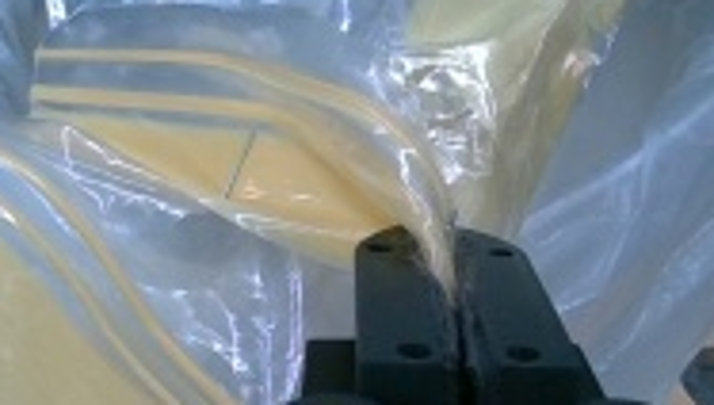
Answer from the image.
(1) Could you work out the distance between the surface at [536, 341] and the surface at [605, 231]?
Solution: 9.9 centimetres
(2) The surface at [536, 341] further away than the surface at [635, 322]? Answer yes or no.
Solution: no
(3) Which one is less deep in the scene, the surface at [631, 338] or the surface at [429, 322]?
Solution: the surface at [429, 322]
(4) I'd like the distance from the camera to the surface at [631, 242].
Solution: 17.9 centimetres
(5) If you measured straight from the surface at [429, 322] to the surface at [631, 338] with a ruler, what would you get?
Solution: 14.6 centimetres
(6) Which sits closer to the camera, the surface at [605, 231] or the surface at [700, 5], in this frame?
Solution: the surface at [605, 231]
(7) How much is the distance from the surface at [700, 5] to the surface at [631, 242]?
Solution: 9.6 centimetres
